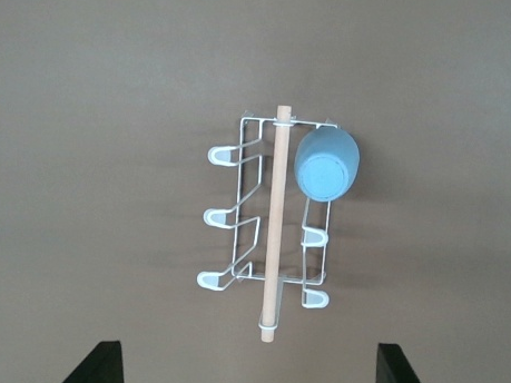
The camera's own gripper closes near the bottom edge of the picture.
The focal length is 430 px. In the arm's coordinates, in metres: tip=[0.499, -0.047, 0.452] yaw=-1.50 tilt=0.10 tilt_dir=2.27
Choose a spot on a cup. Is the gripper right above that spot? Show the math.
Cup: pixel (327, 163)
Spot straight below the gripper: (294, 203)
Offset right in the image ≈ 0.041 m
Offset up in the image ≈ 0.064 m
Image right, in the arm's axes = (cos(yaw), sin(yaw)) = (cos(-1.50), sin(-1.50)) = (0.071, -0.997)
Image up, in the arm's axes = (-sin(yaw), cos(yaw)) = (0.997, 0.071)
Move = offset right × image right + offset up × image up = 0.041 × (0.071, -0.997) + 0.064 × (0.997, 0.071) = (0.067, -0.036) m
New position = tip + move = (0.499, -0.047) + (0.067, -0.036) = (0.566, -0.083) m
Distance to move = √(0.067² + (-0.036)²) = 0.076 m
Lined up (within 0.02 m)? 0.076 ≥ 0.02, so no
